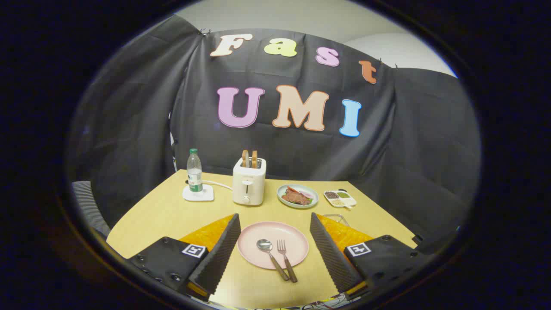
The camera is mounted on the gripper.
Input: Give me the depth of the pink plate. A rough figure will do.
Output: 15 inches.
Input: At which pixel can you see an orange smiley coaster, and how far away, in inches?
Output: Can't see any orange smiley coaster.
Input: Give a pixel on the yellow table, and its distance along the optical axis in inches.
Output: [172, 215], 14 inches
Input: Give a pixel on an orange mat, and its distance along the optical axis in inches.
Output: Not visible.
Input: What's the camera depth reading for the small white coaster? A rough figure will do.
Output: 20 inches.
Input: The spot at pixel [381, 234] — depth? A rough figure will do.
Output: 15 inches.
